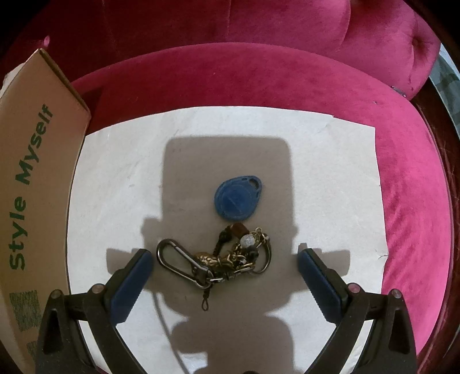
I'd like the distance from the camera to the blue tag at x=237, y=198.
1: 75 mm
2: 52 mm
3: 158 mm
4: 109 mm
Answer: 4
What gripper opening do I need for the blue tag at x=237, y=198?
1: 28 mm
2: 16 mm
Answer: 1
need distance the blue tag at x=237, y=198 to the white sheet at x=149, y=175
1: 114 mm
2: 65 mm
3: 37 mm
Answer: 2
